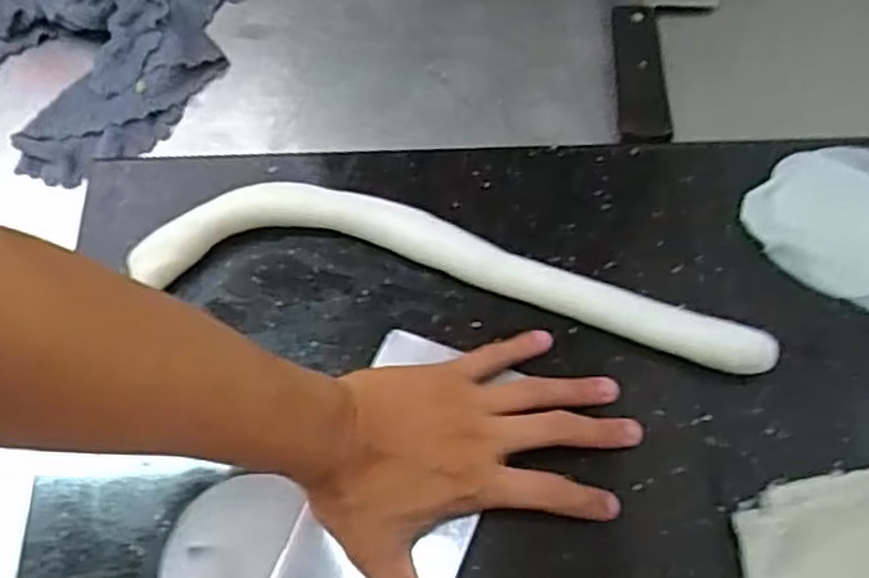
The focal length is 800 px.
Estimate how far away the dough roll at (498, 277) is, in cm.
49.0
